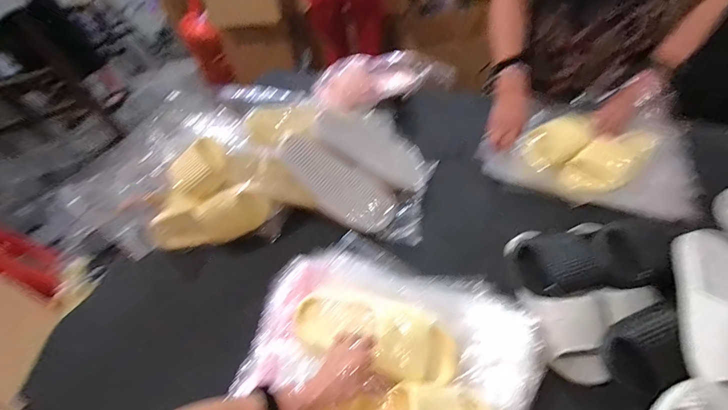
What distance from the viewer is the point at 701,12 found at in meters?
0.72

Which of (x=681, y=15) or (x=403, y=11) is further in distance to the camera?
(x=403, y=11)

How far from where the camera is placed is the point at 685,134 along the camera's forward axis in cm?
79.9

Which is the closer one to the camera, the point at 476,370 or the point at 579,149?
the point at 476,370

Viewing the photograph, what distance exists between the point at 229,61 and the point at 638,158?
91.59 inches

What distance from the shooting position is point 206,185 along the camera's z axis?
0.68m

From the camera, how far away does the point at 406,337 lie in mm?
508

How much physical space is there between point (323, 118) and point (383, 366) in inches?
20.17

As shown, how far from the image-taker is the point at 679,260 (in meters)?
0.52

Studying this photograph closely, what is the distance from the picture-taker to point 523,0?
770 millimetres

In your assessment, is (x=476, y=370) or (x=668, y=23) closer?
(x=476, y=370)

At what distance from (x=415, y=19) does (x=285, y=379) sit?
1.95 meters

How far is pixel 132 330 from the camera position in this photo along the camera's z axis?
715mm

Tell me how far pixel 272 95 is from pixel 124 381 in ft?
2.27

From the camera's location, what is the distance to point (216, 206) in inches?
26.05

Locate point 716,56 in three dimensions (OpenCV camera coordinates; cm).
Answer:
(122.2, -51.5, 117.0)

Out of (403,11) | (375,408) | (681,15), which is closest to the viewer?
(375,408)

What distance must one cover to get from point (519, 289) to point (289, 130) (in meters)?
0.53

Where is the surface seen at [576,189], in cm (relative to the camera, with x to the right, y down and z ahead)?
(44.8, -3.3, 71.2)

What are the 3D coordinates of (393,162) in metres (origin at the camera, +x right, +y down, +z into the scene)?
(0.066, -0.097, 0.766)

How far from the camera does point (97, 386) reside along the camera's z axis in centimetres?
70.6

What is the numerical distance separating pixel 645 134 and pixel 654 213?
207mm

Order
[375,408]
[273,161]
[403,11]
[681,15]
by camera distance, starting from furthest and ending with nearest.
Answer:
1. [403,11]
2. [681,15]
3. [273,161]
4. [375,408]
